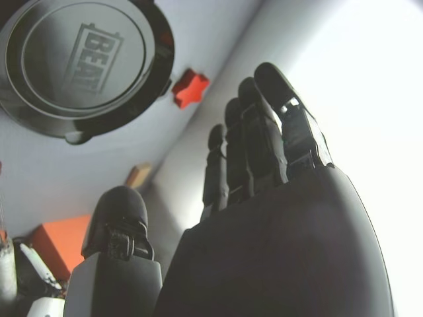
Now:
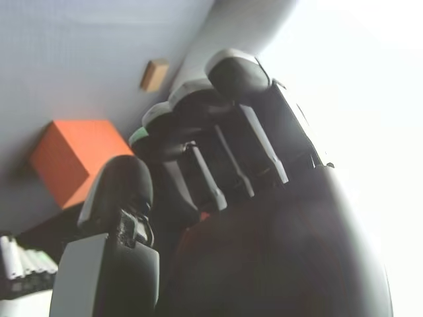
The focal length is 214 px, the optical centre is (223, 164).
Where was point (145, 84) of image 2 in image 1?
[129, 182]
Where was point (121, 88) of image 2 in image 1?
[108, 188]
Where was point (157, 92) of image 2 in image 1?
[140, 186]
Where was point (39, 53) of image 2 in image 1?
[41, 179]
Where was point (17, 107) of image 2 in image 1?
[12, 219]
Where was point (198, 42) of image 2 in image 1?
[176, 148]
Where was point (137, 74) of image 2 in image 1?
[122, 177]
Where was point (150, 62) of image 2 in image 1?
[134, 167]
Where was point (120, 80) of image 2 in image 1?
[107, 183]
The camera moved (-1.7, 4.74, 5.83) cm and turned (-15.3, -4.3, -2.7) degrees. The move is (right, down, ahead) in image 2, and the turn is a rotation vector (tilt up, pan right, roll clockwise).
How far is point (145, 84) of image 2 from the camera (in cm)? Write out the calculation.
In image 1: (129, 182)
Lens distortion: small
With the camera's turn undone = (129, 182) rotated by (15.3, 4.3, 2.7) degrees = (147, 121)
Disparity in y = 121 - 84 = 37 px
Pixels from centre = 121 - 164 = -43 px
Depth = (focal length * move down - pixels from centre * move ahead) / disparity = (214 * 4.74 - (-43) * 5.83) / 37 = (1014.36 - (-250.69)) / 37 = 1265.05 / 37 = 34.2 cm
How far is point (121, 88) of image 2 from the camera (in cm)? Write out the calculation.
In image 1: (108, 188)
Lens distortion: small
With the camera's turn undone = (108, 188) rotated by (15.3, 4.3, 2.7) degrees = (127, 126)
Disparity in y = 126 - 88 = 38 px
Pixels from centre = 126 - 164 = -38 px
Depth = (focal length * move down - pixels from centre * move ahead) / disparity = (214 * 4.74 - (-38) * 5.83) / 38 = (1014.36 - (-221.54)) / 38 = 1235.9 / 38 = 32.5 cm
